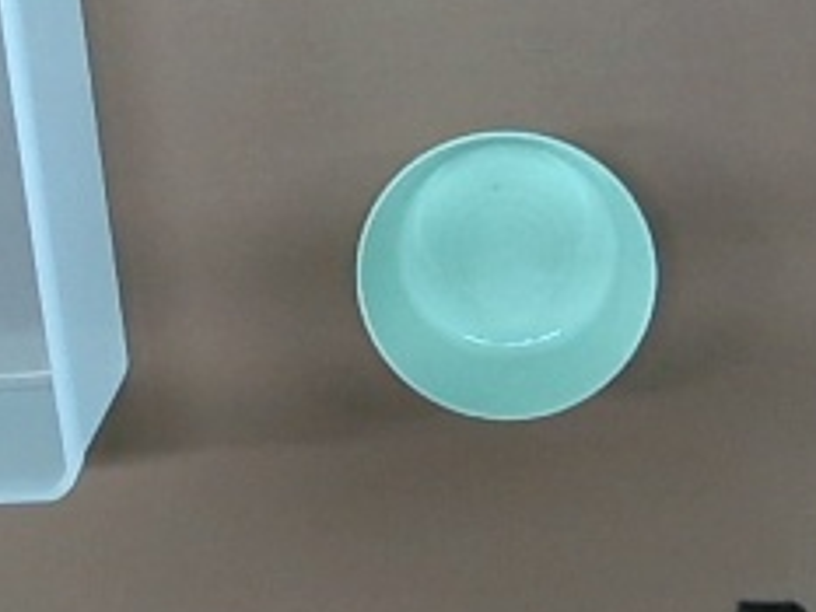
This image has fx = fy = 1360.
Q1. I'm curious how wide the pale mint-green round bowl near (502,250) is.
A1. 0.125 m

Q2. what is distance of the pale mint-green round bowl near (502,250) to the camera
A2. 0.592 m

